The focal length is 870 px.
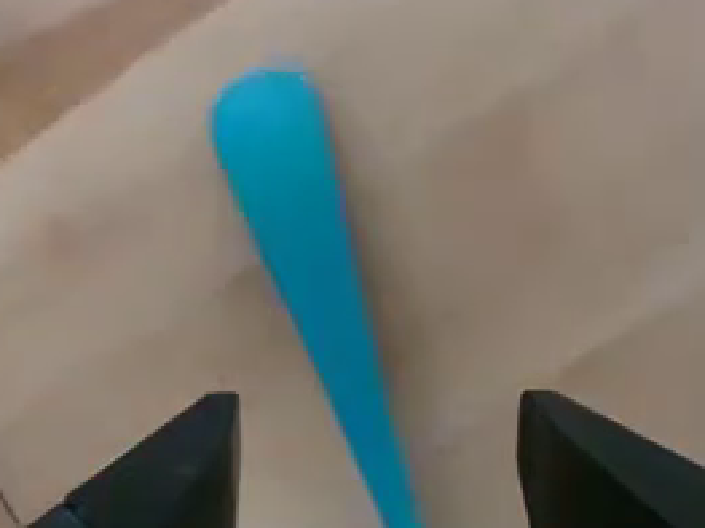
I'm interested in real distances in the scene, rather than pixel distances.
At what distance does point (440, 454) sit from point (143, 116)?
82mm

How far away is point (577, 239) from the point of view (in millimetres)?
150

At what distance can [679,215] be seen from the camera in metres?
0.147

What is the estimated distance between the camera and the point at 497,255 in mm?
152

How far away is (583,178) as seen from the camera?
0.150 meters

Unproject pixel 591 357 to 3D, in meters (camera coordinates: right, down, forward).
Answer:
(0.041, 0.016, 0.150)

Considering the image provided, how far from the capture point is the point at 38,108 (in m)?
0.164

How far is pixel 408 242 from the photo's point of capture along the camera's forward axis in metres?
0.154

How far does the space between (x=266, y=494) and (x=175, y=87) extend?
7.7 cm

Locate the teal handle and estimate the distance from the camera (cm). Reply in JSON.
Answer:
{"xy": [317, 290], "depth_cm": 15.4}

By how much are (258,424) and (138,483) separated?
82 millimetres

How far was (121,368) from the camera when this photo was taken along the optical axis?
0.532 feet

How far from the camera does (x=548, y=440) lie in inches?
3.76

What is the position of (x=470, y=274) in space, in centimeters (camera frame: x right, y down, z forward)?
(2.0, 0.2, 15.3)

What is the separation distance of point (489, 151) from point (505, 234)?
0.048ft
